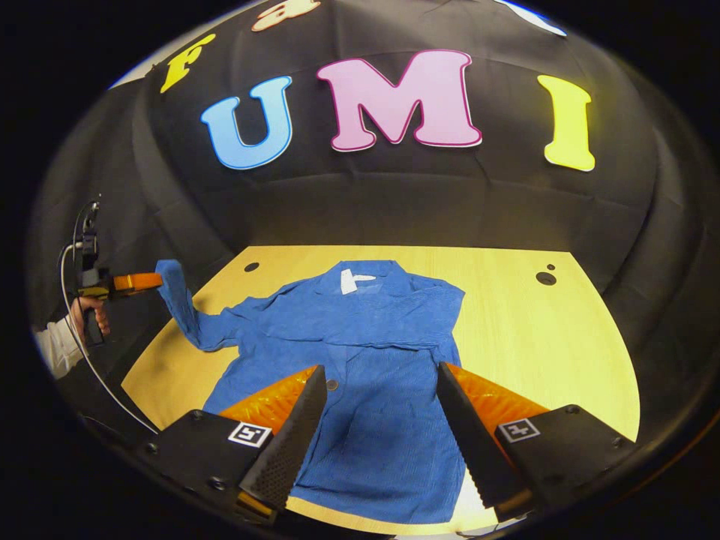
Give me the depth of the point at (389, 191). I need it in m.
About 0.587 m.

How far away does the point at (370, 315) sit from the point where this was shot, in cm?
About 47.3 cm.

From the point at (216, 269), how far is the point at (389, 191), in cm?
About 76.5 cm.

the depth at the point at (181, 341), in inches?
About 19.1 in.

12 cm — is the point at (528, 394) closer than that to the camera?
No.

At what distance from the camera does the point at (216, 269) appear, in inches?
About 34.3 in.

